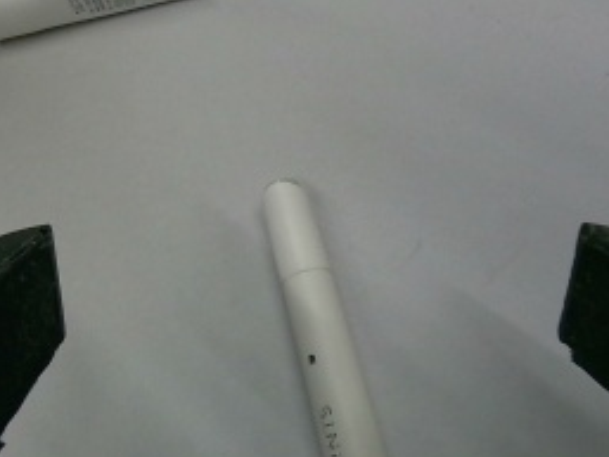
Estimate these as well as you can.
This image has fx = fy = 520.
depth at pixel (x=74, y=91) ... 6.8 inches.
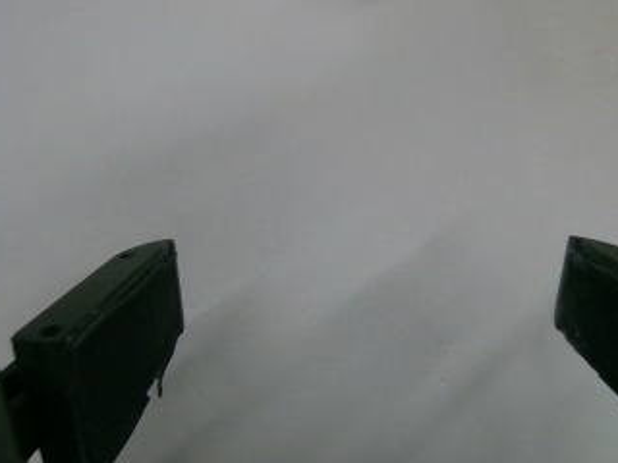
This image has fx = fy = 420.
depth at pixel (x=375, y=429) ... 4.3 inches.
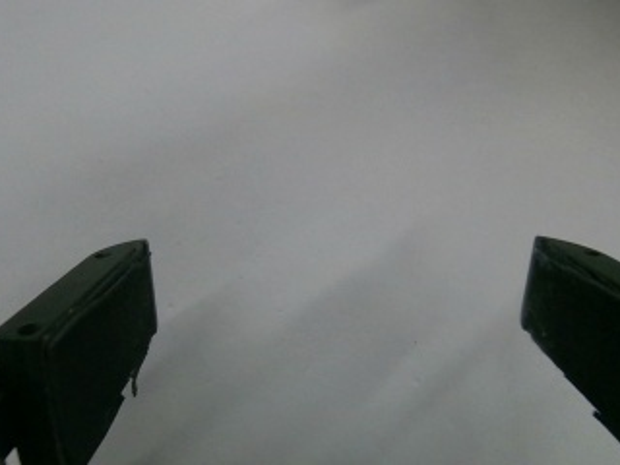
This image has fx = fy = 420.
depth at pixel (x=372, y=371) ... 4.7 inches.
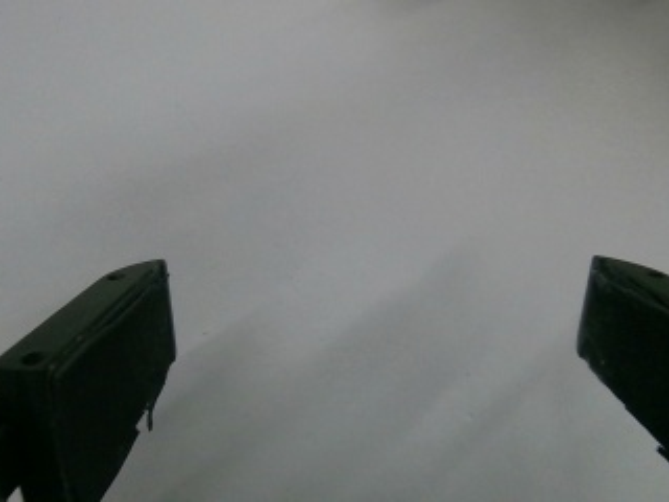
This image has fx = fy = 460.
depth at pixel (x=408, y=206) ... 5.9 inches.
